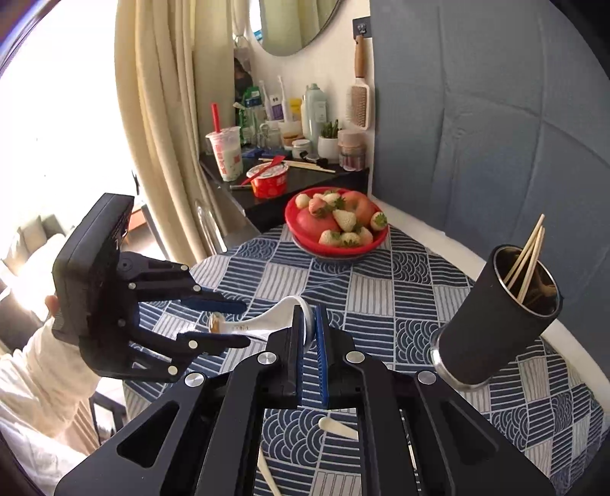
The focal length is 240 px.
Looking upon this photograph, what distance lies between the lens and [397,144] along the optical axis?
0.461 metres

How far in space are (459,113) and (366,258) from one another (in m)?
0.330

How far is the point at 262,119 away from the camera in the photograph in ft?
2.542

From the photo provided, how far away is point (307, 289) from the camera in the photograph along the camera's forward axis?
366mm

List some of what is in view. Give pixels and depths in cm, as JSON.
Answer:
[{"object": "cluttered black side shelf", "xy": [305, 179], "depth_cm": 53.5}, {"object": "bowl", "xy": [337, 250], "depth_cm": 34.0}]

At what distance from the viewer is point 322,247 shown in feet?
1.122

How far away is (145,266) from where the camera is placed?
0.181 m

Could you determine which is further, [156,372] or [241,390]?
[156,372]

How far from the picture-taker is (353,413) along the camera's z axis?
0.723 feet

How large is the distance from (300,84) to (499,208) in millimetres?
672

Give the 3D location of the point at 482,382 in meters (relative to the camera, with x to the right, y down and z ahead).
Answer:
(0.236, 0.169, 0.207)

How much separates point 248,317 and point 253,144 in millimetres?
710

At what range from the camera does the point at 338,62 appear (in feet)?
1.504

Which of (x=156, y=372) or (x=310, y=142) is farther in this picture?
(x=310, y=142)

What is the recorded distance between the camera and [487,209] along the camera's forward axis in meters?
0.335

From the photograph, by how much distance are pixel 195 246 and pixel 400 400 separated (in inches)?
42.68

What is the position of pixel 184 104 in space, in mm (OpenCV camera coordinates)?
(-442, -551, 655)

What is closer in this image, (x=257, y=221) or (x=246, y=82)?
(x=257, y=221)
